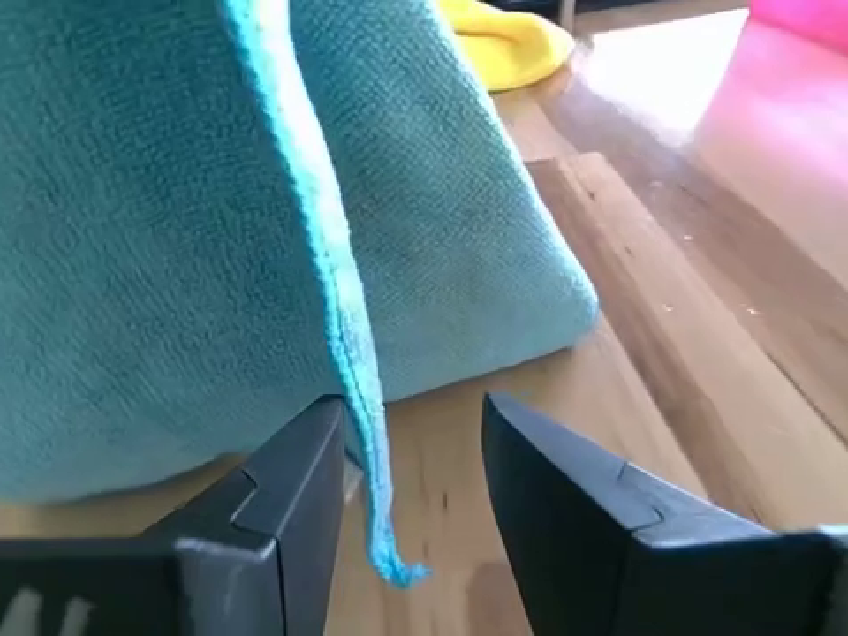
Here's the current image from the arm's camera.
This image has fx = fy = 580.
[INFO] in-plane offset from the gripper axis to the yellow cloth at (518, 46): 3.6 in to the right / 3.6 in up.
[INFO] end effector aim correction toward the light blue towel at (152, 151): 2.2 in to the left / 1.8 in up.
